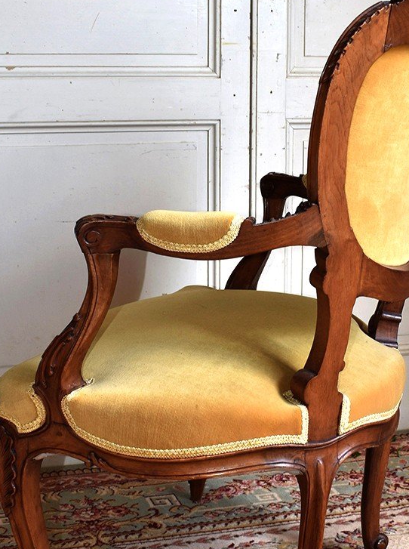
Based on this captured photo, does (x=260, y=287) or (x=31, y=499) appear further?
(x=260, y=287)

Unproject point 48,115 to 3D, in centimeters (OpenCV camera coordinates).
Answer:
(-41, -42, 245)

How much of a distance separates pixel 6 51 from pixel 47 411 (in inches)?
45.4

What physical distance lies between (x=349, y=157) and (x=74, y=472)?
4.68 feet

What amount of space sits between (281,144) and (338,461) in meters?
1.21

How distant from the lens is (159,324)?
71.4 inches

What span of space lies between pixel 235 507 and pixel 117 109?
1097 millimetres

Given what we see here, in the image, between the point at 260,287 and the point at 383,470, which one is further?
the point at 260,287

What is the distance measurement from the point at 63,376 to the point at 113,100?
110cm

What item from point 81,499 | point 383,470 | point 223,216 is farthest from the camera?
point 81,499

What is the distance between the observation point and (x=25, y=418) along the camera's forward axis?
1.63 m

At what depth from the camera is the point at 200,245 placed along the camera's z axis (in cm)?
148

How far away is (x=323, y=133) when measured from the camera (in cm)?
147

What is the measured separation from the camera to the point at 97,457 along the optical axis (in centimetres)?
161

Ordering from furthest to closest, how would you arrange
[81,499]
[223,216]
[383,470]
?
1. [81,499]
2. [383,470]
3. [223,216]

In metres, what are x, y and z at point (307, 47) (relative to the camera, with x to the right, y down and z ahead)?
(0.29, -0.64, 2.62)

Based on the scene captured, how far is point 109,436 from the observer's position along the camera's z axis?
5.15 ft

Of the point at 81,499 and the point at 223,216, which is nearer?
the point at 223,216

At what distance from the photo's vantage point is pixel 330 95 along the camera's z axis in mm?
1449

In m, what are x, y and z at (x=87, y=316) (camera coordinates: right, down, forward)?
(-0.20, 0.07, 1.57)

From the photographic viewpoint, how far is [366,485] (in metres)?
2.02

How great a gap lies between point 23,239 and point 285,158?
2.54ft

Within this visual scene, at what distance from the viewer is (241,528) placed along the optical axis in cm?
222
